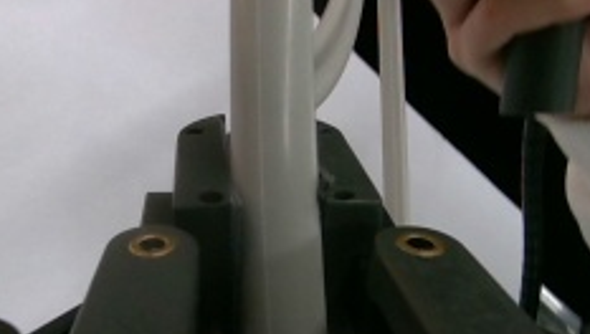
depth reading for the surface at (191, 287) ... 2.7 inches
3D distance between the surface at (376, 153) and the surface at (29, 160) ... 10.9 inches
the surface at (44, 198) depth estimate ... 10.5 inches
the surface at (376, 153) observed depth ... 18.2 inches
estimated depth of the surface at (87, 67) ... 13.4 inches
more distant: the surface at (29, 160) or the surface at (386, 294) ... the surface at (29, 160)
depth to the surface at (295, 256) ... 3.3 inches
